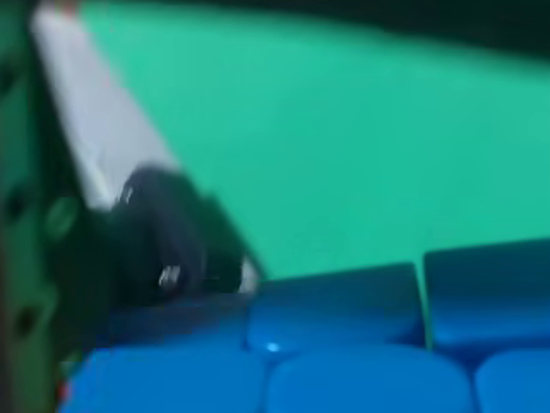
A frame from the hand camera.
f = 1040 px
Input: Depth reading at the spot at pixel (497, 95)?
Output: ~18.3 inches
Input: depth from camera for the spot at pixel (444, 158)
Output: ~18.9 inches
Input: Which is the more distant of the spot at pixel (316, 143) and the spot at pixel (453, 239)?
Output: the spot at pixel (316, 143)
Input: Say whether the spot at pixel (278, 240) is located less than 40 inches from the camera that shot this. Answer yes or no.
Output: yes
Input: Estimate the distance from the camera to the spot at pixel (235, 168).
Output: ~23.3 inches
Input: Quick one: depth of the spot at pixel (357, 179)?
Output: ~20.4 inches
